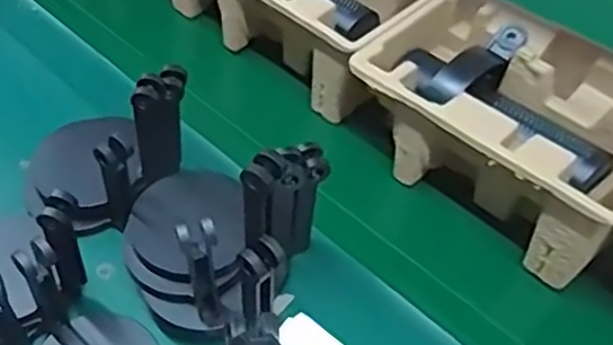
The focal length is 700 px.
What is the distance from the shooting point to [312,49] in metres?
0.654

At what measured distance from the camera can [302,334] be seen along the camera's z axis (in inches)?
19.45

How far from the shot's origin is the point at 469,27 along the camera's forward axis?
66.0 cm

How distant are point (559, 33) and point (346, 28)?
0.165 m

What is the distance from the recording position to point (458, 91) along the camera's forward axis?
0.574 meters

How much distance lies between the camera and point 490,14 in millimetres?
632

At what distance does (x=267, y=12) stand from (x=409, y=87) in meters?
0.186

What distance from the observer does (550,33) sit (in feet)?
2.028

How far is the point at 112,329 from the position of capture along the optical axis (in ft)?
1.716

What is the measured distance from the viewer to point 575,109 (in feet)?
1.954

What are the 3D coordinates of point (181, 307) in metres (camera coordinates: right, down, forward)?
(-0.092, 0.098, 0.501)

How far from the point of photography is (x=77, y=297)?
20.45 inches

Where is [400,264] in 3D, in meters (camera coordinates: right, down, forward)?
(0.085, 0.090, 0.717)

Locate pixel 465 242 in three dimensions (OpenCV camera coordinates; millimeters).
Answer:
(132, 63, 661)

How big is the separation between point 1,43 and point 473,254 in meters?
0.527
